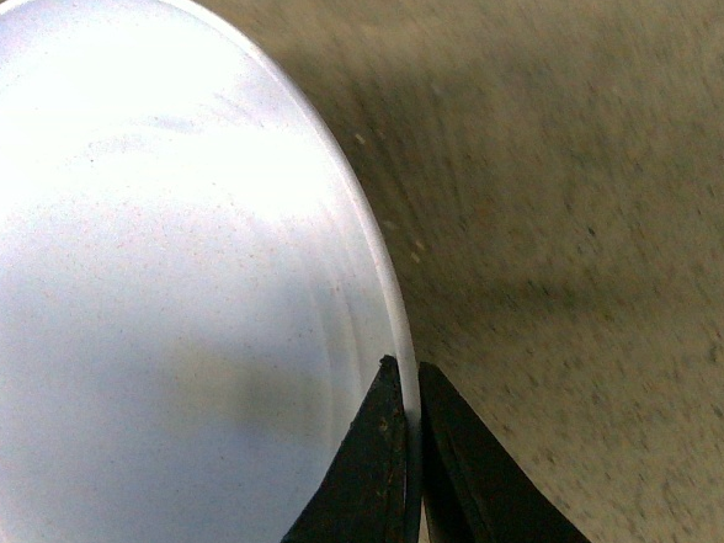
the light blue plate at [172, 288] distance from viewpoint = 13.6cm
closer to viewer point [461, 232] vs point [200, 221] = point [200, 221]
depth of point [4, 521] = 15.9cm
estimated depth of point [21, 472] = 15.8cm
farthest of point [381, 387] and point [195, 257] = point [195, 257]
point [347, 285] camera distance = 11.5cm
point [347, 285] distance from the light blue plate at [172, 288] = 5.4cm
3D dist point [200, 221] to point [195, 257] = 1.0cm
